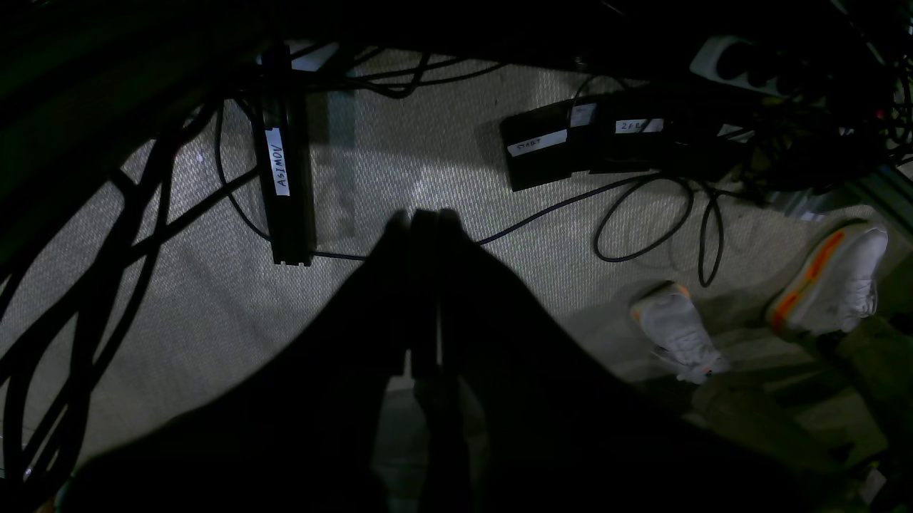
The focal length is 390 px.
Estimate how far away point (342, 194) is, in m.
0.587
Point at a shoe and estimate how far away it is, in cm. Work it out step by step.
Location: (664, 312)
Opposite edges: (652, 352), (702, 323)
Span in the image = sqrt((702 - 652)^2 + (352 - 323)^2) = 58 px
Actual span ≈ 11.4 cm
Distance from the camera = focal length * actual span / span in the image = 390 * 11.4 / 58 = 76.7 cm
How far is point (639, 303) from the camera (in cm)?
77.1
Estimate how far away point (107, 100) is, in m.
0.165
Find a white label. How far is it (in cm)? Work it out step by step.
Location: (274, 140)
Opposite edges: (272, 129), (283, 195)
Span in the image = sqrt((283 - 272)^2 + (195 - 129)^2) = 67 px
Actual span ≈ 8.1 cm
Distance from the camera = focal length * actual span / span in the image = 390 * 8.1 / 67 = 47.1 cm
